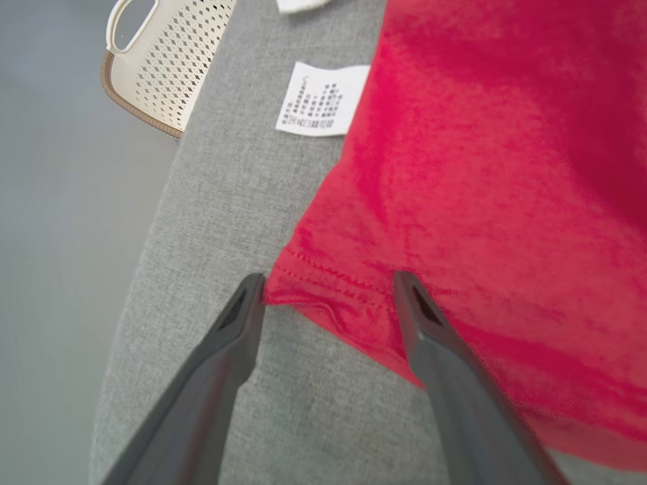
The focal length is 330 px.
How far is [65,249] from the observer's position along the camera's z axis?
57.4 centimetres

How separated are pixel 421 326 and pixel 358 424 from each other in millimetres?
35

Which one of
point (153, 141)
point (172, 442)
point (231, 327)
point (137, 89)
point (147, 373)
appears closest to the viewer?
point (172, 442)

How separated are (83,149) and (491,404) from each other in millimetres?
770

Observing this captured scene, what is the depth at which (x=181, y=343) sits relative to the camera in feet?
0.38

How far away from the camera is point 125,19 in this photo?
0.49m

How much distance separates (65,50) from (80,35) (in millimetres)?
44

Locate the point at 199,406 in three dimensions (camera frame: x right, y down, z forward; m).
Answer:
(-0.023, 0.031, 0.062)

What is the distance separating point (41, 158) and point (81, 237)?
21.5 cm

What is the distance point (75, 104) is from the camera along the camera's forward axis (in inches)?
25.91

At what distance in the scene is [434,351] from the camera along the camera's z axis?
73 mm

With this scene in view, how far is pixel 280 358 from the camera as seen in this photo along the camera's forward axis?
101 millimetres

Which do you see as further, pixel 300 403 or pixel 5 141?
pixel 5 141

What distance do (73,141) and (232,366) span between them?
0.76 m

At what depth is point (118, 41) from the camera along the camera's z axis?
49.1 cm

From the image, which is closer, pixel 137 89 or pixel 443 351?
pixel 443 351

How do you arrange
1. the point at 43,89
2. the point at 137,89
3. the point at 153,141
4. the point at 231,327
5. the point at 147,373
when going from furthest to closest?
the point at 43,89 → the point at 153,141 → the point at 137,89 → the point at 147,373 → the point at 231,327

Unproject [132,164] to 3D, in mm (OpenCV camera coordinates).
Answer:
(-330, -135, 591)

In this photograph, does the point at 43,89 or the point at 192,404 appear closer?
the point at 192,404

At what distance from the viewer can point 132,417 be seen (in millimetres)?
116

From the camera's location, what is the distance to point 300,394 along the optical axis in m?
0.10

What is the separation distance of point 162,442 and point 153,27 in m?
0.62

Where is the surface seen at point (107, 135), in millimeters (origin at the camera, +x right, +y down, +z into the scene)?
(-392, -196, 619)
